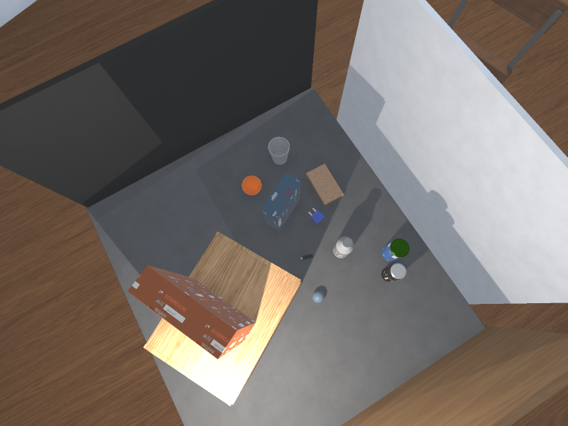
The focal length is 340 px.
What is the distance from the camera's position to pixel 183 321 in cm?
58.3

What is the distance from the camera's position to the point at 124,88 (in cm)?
99.5

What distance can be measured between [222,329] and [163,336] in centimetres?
37.0

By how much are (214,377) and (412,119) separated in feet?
3.639

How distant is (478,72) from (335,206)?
637 millimetres

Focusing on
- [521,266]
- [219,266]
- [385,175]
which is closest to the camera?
[219,266]

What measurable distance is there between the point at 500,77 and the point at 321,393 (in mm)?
1760

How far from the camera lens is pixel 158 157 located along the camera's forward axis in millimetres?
1378

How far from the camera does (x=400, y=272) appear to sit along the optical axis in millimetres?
1138

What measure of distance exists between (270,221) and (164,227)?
17.16 inches

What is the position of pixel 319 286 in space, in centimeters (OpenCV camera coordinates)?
(13.0, 27.2, 126.4)

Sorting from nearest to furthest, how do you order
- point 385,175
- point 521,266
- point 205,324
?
point 205,324 → point 521,266 → point 385,175

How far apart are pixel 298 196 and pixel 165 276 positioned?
741mm

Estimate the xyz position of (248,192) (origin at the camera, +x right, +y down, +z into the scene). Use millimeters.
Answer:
(-135, -80, 1314)

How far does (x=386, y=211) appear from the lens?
133.3cm

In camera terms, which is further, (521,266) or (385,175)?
(385,175)

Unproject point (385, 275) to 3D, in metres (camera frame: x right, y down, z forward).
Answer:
(0.360, 0.223, 1.216)

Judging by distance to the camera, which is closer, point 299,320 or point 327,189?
point 299,320

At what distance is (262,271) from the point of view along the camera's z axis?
2.962ft

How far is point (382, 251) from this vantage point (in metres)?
1.281

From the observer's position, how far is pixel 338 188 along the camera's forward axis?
1339 millimetres

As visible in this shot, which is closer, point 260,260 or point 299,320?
point 260,260

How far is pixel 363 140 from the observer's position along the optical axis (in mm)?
1784
